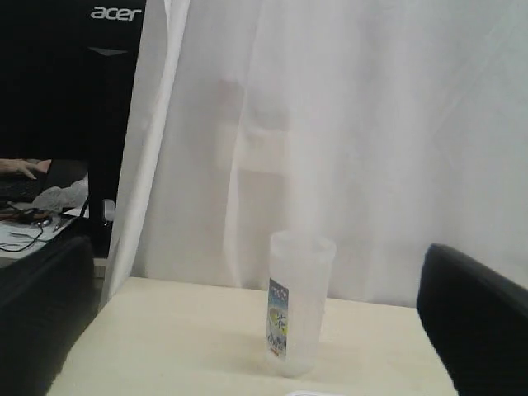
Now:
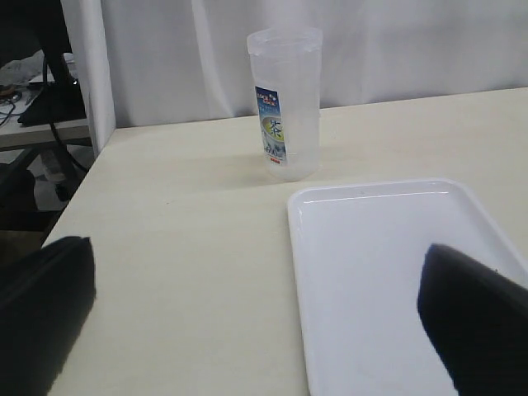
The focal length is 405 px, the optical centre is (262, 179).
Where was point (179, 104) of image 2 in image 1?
[194, 266]
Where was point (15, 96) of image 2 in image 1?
[45, 221]
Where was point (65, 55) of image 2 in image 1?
[106, 201]
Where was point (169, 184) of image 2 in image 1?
[167, 352]
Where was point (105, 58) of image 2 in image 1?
[142, 215]
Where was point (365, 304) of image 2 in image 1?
out of view
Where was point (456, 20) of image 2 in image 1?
[453, 247]
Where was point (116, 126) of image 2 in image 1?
[131, 274]
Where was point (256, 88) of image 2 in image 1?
[270, 280]
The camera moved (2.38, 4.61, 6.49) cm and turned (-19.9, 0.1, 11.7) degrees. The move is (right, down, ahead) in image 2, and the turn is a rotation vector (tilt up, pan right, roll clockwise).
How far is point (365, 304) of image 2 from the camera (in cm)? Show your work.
Match in image 1: out of view, so can't triangulate
Depth by eye ≈ 33.7 cm
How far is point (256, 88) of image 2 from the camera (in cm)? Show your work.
Match in image 1: (270, 280)
Lens distortion: small
Corrected for the turn = (270, 280) rotated by (19.9, -0.1, -11.7) degrees = (275, 135)
Parallax in y = 135 - 88 = 47 px
Pixels from centre = 135 - 179 = -44 px
Depth = (focal length × move down - pixels from centre × move ahead) / parallax = (405 × 4.61 - (-44) × 6.49) / 47 = (1867.05 - (-285.56)) / 47 = 2152.61 / 47 = 45.8 cm
